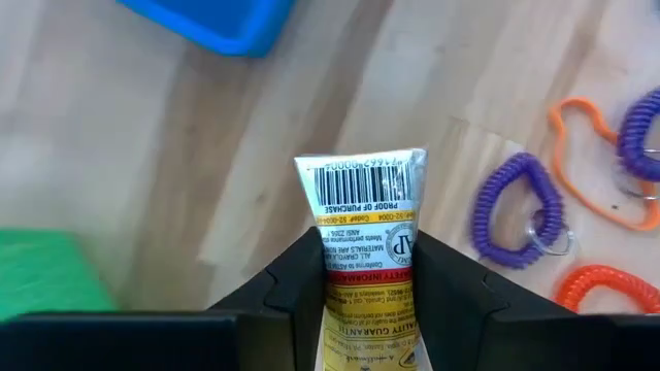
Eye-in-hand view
**Depth to the point at <407, 86>, please.**
Somewhere near 0.163 m.

**From this vantage point, how far off is the point at <111, 40>?**
About 0.162 m from the camera.

**Between the point at <407, 86> and the point at <563, 192>, what's the distance?**
Somewhere around 0.095 m.

**Which is closer to where the photo was taken from, the point at <61, 329> or the point at <563, 192>?**
The point at <61, 329>, I think.

**How much distance separates the camera from the point at <320, 76>?**
About 0.163 m.

**Give me the range from the camera to the point at <438, 256>.**
0.083 m.

**Estimate depth: the point at <326, 243>.**
0.089 m, roughly.

